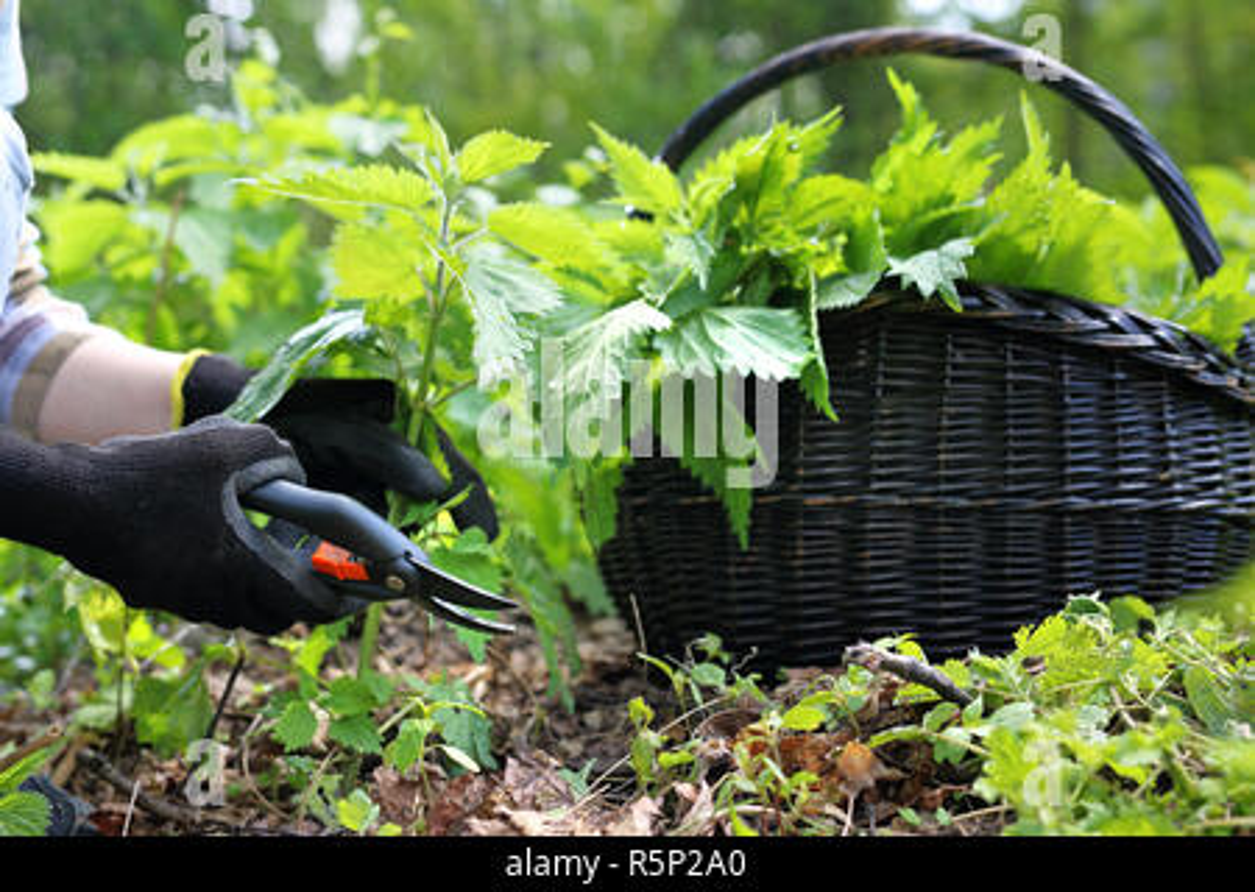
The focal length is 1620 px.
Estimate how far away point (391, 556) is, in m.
0.842
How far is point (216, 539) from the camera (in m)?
0.852
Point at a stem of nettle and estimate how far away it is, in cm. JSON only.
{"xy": [425, 405], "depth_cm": 96.2}
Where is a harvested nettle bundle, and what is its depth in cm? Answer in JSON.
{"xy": [824, 257], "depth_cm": 98.6}
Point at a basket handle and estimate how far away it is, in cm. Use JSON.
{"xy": [977, 51], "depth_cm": 103.6}
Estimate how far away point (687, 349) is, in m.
0.927
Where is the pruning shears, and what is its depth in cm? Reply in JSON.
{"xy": [372, 556], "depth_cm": 84.5}
